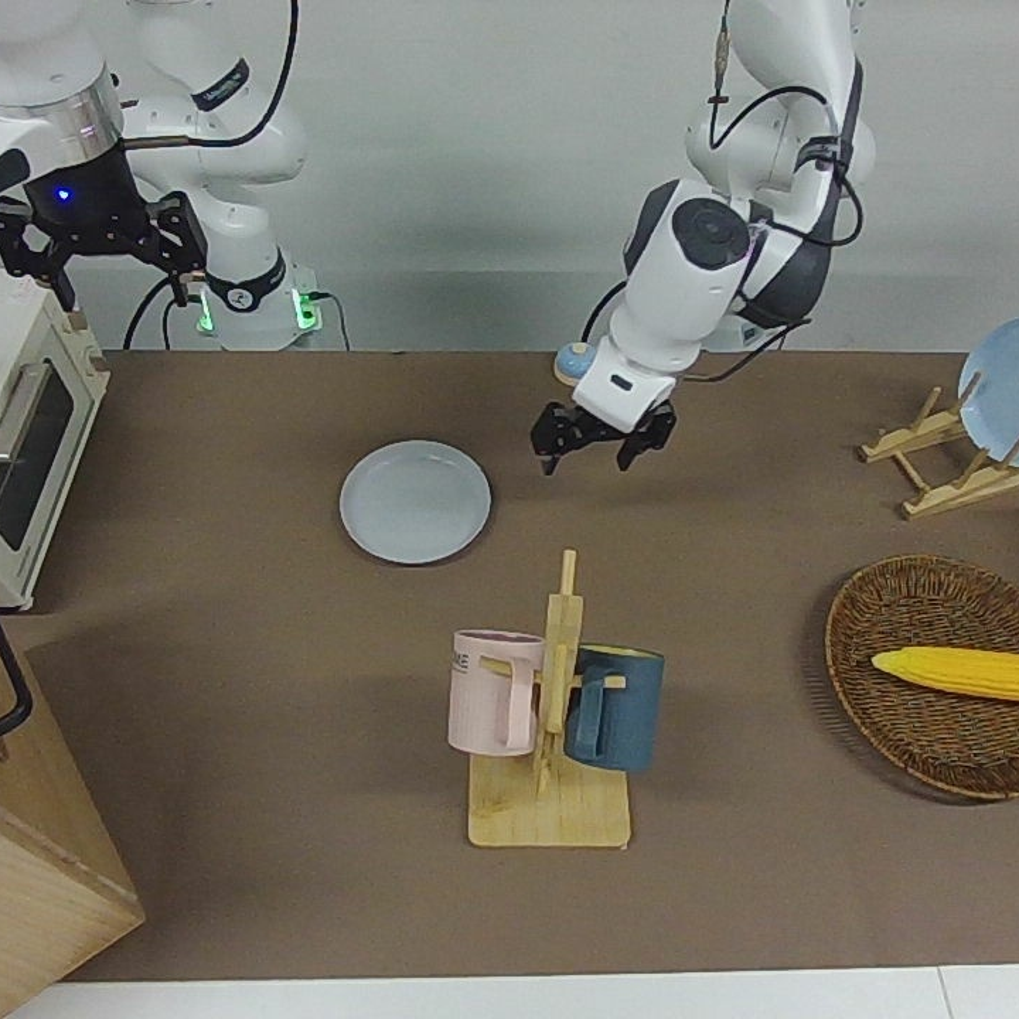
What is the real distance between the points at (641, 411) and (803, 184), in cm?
26.1
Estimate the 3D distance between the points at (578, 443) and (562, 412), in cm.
4.4
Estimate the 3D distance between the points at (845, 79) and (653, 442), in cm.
38.7
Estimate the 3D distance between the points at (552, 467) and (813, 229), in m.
0.35
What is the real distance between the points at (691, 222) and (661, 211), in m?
0.08
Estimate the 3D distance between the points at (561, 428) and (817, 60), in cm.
40.4
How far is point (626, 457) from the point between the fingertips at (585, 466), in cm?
4.8
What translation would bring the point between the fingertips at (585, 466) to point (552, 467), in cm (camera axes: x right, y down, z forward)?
-3.9, 0.3, -3.4
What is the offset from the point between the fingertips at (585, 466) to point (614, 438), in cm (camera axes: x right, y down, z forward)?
2.6, -2.7, -5.7
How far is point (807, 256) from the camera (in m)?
0.77
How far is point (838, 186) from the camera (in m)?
0.79
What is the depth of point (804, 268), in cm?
76.9
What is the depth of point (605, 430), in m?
0.89
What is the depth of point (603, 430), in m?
0.89
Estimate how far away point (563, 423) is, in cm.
87.7
